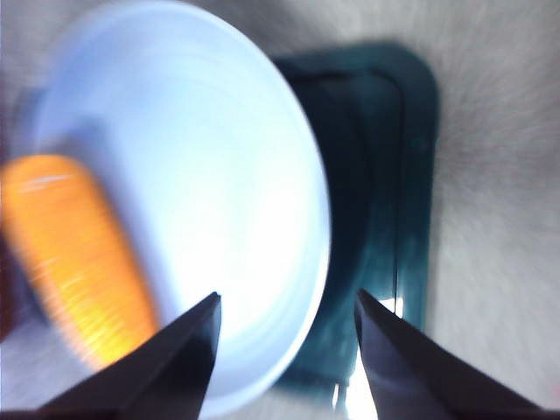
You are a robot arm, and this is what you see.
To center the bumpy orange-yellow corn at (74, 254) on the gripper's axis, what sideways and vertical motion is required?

left by 10.9 cm; down by 2.2 cm

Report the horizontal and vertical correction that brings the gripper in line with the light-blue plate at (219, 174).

left by 3.5 cm; up by 1.7 cm

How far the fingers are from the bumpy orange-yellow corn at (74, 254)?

13.4 cm

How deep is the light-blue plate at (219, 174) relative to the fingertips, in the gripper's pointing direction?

8.6 cm

